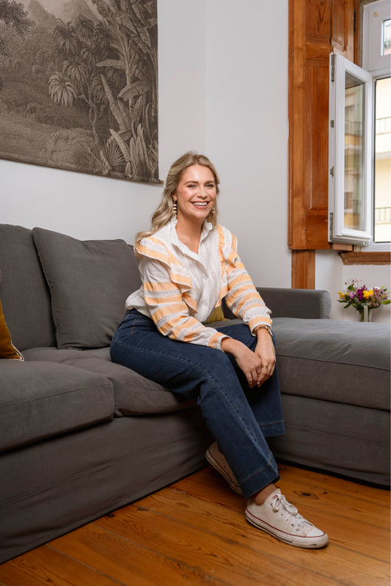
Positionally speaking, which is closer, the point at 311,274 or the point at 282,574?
the point at 282,574

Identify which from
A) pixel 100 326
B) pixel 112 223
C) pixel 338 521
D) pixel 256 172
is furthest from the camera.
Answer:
pixel 256 172

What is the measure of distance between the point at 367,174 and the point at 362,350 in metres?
2.18

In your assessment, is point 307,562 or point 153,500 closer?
point 307,562

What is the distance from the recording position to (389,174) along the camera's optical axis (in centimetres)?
374

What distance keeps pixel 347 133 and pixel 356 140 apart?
127 mm

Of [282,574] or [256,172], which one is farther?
[256,172]

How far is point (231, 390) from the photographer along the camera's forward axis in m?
1.53

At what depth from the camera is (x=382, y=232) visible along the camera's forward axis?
373 centimetres

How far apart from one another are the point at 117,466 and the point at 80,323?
706mm

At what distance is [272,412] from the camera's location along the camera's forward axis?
68.2 inches

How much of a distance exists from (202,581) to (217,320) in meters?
1.40

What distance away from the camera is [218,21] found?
352 centimetres

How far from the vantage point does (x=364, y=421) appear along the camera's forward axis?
175 cm

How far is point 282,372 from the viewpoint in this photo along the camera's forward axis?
192cm

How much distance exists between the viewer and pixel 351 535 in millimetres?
1445

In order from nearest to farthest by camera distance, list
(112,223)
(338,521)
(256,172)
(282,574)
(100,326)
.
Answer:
1. (282,574)
2. (338,521)
3. (100,326)
4. (112,223)
5. (256,172)

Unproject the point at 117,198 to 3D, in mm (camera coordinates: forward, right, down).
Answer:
(2914, -436, -531)

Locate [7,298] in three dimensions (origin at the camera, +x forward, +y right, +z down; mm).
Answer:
(2018, -730, 20)

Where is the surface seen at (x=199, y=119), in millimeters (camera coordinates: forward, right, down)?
(3520, 25, -1178)

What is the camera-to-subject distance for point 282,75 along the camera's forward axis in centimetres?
331

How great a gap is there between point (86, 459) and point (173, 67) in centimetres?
262

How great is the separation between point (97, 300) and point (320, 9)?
94.4 inches
